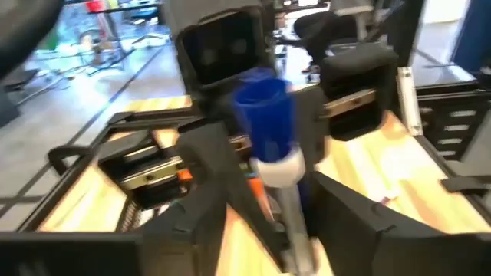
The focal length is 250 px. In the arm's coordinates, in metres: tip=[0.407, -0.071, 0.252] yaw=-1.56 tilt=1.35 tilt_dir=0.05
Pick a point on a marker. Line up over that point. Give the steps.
Marker: pixel (268, 122)
Going straight down, the gripper lands: below the picture
Error right in the picture ~ 0.003 m
Error up in the picture ~ -0.011 m, after correcting for the viewing angle (in raw pixels, the point is above the landing spot)
Picture right, in the arm's axes = (cos(yaw), sin(yaw)) = (cos(-1.56), sin(-1.56)) = (0.011, -1.000)
Picture up, in the arm's axes = (-sin(yaw), cos(yaw)) = (1.000, 0.011)
Move = error right * picture right + error up * picture up = 0.003 * (0.011, -1.000) + (-0.011) * (1.000, 0.011) = (-0.011, -0.003) m
Target = tip + move = (0.407, -0.071) + (-0.011, -0.003) = (0.396, -0.074) m
Length of the move = sqrt((-0.011)**2 + (-0.003)**2) = 0.011 m
Lined up before the move (within 0.02 m)? 0.011 < 0.02, so yes
